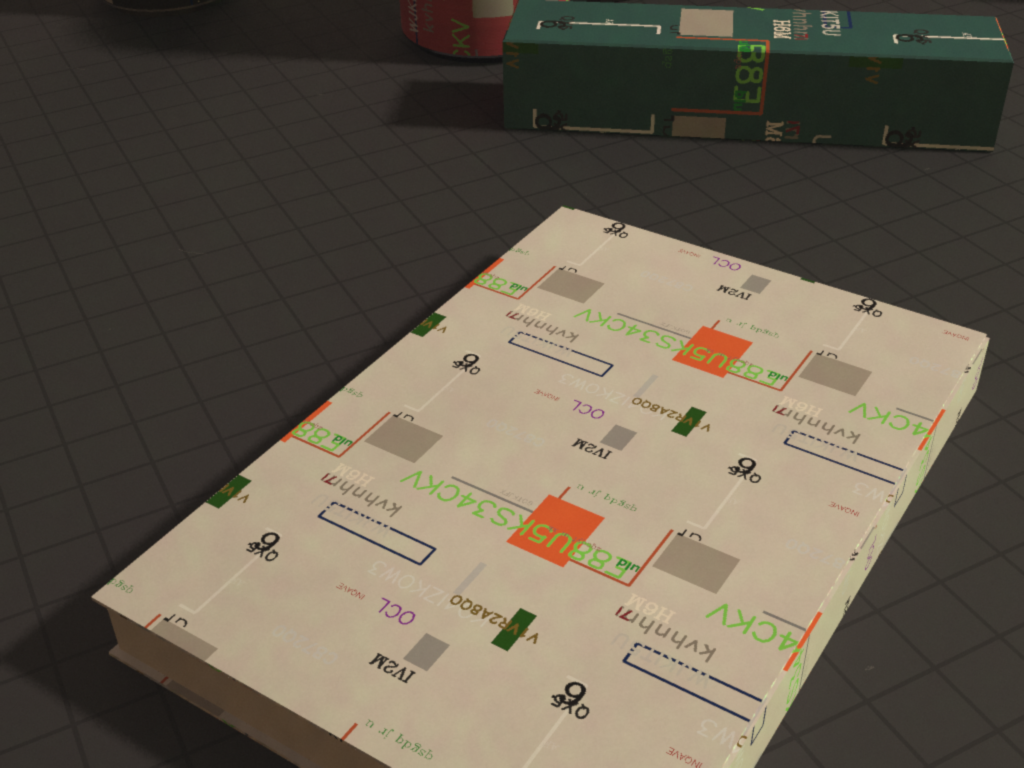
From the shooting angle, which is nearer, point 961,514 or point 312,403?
point 961,514

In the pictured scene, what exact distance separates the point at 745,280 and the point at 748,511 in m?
0.098

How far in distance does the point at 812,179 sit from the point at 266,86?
227 mm

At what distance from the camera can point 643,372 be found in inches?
13.50

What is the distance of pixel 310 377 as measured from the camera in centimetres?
37.6

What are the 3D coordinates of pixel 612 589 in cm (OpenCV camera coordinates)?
(2.2, 4.5, 28.2)

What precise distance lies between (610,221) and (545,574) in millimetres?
153

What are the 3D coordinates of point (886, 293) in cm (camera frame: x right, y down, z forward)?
(11.8, -2.8, 40.5)

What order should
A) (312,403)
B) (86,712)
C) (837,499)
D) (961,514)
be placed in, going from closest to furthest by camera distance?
(86,712) < (837,499) < (961,514) < (312,403)

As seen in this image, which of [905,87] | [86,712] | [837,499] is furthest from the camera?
[905,87]

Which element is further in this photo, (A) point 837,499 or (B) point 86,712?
(A) point 837,499

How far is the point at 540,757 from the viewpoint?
24.7cm

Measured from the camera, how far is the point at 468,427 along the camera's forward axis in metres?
0.326

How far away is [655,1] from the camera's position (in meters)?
0.599

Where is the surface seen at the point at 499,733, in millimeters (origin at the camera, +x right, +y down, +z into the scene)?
(-2, 68, 252)

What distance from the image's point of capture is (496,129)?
499 millimetres

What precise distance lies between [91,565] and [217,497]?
39mm

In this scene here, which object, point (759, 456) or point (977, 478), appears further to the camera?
point (977, 478)

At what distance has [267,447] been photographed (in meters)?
0.351

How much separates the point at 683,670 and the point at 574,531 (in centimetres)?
4.6

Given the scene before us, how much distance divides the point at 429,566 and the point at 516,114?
0.252 m

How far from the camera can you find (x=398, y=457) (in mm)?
318

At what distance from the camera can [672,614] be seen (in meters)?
0.275
